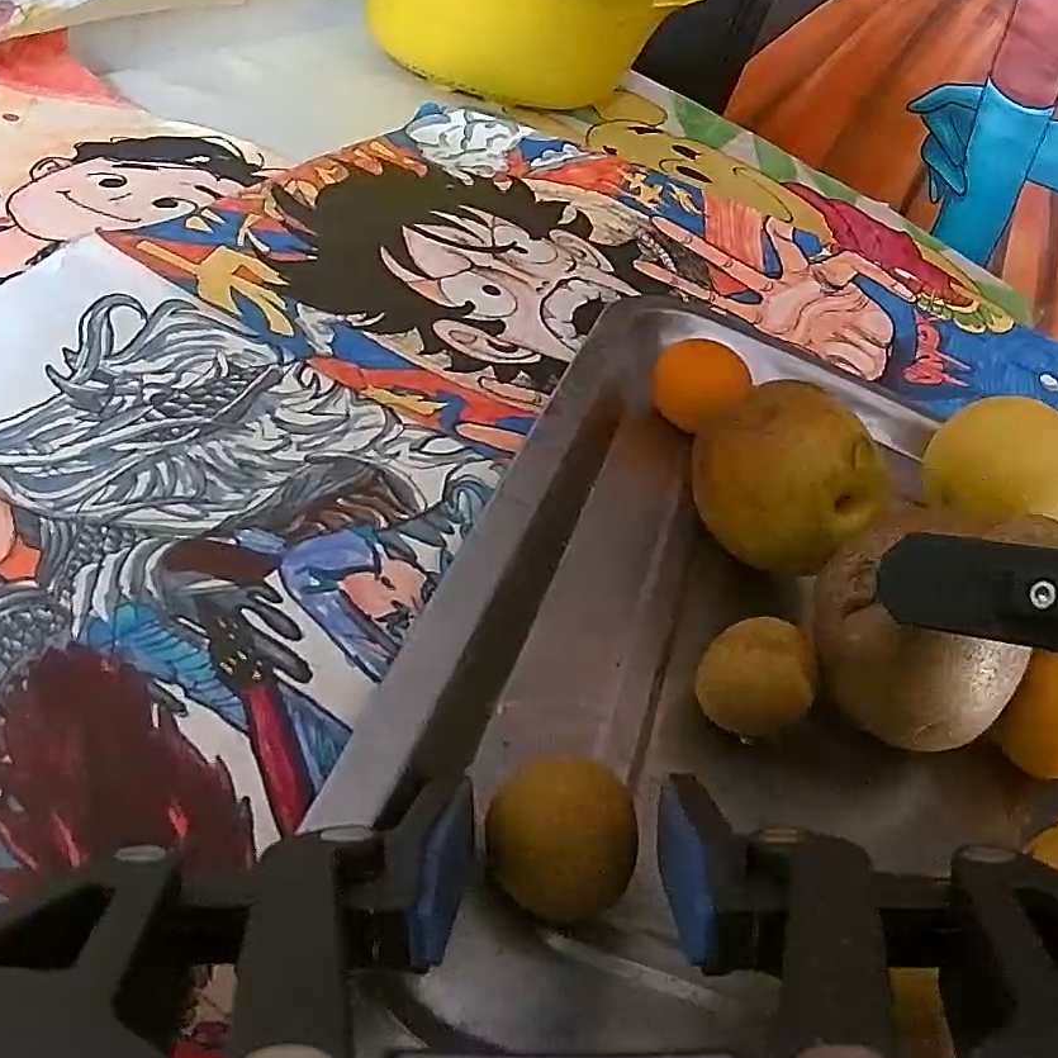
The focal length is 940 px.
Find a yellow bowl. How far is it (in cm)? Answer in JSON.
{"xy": [506, 27], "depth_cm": 45.0}
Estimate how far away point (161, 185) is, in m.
0.313
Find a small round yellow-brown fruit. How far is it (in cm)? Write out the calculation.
Position in the image: (558, 835)
Edges: (552, 754), (571, 925)
Size in the image = sqrt((571 - 552)^2 + (925 - 754)^2) = 172 px
Actual size ≈ 3.0 cm
Distance from the camera = focal length * actual size / size in the image = 940 * 3.0 / 172 = 16.4 cm
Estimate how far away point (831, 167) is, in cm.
83.1
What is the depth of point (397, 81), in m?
0.481
